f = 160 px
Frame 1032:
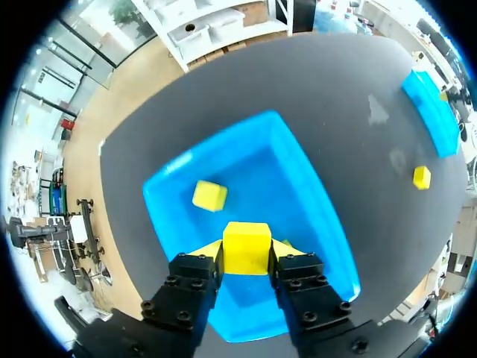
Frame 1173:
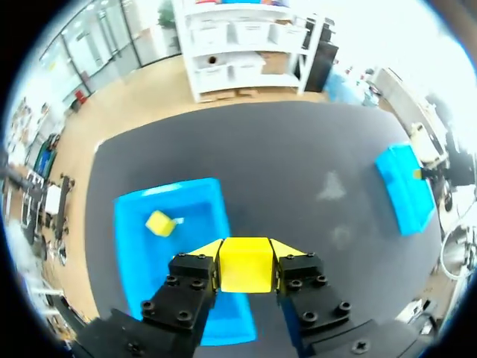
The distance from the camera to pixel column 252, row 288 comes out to 89 mm.
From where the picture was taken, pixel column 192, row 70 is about 1061 mm away.
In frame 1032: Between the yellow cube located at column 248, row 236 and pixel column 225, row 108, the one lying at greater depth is pixel column 225, row 108.
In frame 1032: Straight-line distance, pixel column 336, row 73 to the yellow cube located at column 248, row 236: 319 mm.
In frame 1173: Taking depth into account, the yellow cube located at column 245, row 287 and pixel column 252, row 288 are 5 mm apart.
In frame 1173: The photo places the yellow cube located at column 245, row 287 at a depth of 89 mm.
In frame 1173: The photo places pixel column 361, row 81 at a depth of 1081 mm.
